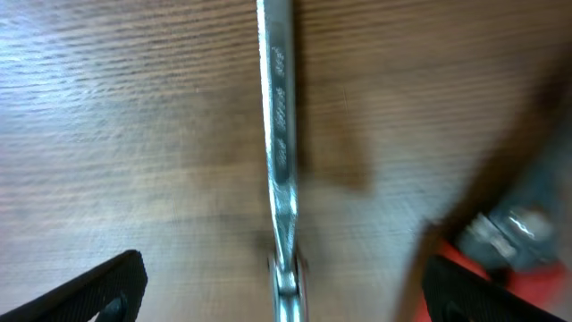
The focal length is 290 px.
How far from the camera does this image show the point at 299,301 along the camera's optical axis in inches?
4.88

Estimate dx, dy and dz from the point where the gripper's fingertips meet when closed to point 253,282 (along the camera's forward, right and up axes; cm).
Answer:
(4.1, -1.4, -2.3)

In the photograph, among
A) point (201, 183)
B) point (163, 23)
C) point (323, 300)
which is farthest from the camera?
point (323, 300)

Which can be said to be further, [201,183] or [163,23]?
[201,183]

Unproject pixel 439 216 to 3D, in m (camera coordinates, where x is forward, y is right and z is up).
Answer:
(0.126, 0.068, -0.024)

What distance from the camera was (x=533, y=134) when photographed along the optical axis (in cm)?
11.4

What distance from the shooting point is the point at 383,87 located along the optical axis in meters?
0.107

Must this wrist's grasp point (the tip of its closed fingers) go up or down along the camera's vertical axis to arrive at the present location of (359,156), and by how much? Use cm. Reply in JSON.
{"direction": "up", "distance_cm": 3.6}

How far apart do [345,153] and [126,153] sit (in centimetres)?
8.6

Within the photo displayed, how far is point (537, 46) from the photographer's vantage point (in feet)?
0.336

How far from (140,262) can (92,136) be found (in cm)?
5.4

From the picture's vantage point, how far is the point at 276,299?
0.397 feet

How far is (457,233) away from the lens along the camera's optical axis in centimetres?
12.4

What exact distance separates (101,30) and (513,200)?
16.2cm

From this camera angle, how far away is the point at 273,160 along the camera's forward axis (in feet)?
0.351

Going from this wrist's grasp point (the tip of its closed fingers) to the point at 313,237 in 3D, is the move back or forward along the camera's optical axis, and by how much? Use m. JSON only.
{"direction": "forward", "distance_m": 0.033}

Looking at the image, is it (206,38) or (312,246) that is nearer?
(206,38)

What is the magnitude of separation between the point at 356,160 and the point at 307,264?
0.054 m

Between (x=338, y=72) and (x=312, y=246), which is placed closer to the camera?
(x=338, y=72)

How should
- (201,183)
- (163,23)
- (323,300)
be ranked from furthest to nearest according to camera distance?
(323,300)
(201,183)
(163,23)

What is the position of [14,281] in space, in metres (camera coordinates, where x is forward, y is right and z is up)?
(0.134, -0.125, -0.056)

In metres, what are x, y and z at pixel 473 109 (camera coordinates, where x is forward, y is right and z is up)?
(0.110, 0.073, 0.019)

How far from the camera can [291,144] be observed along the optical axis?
107mm

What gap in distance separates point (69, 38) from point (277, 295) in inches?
4.87

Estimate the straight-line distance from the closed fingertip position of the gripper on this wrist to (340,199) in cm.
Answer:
4.1

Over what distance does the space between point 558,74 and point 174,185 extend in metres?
0.152

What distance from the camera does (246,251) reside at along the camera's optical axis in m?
0.130
